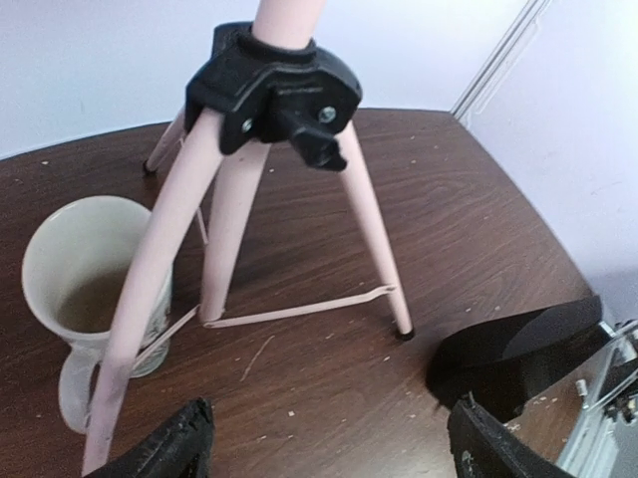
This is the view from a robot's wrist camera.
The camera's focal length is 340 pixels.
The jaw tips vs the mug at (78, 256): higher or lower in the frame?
The jaw tips are lower in the frame.
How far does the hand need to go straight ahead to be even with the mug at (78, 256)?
The mug at (78, 256): 0.102 meters.
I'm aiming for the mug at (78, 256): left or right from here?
From what I can see, left.
